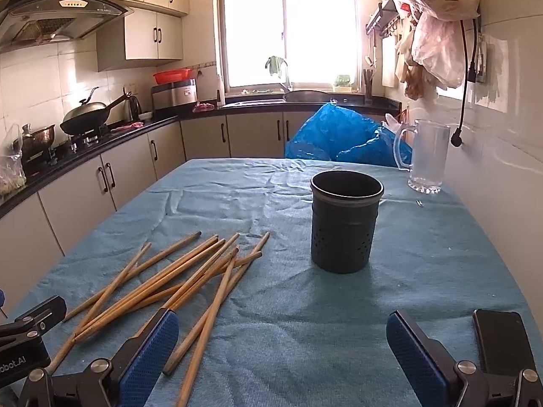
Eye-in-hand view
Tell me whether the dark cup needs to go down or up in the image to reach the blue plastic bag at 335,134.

up

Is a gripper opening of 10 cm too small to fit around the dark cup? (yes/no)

no

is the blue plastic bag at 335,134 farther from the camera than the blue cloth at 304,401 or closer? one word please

farther

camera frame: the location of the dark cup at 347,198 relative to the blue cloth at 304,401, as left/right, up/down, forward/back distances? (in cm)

right: 4.5 cm, up: 16.3 cm, forward: 7.3 cm

